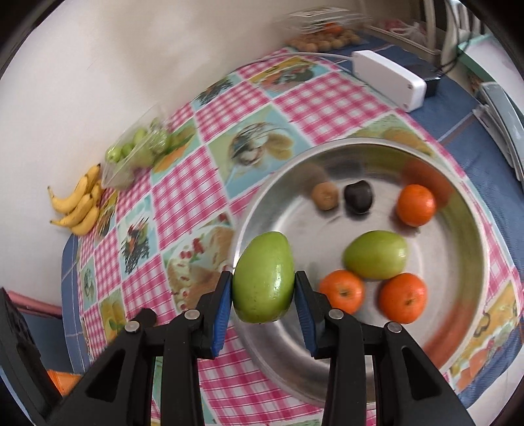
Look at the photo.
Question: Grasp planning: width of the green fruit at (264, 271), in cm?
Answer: 3.5 centimetres

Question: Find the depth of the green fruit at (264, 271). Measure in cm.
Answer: 10.7 centimetres

